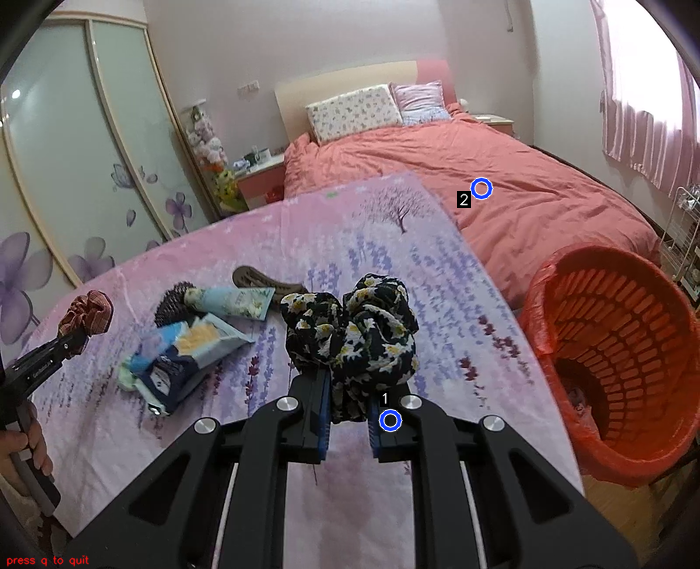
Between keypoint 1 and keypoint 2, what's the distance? 100.5 cm or so.
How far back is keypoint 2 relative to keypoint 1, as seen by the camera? I'd say 79.6 cm.
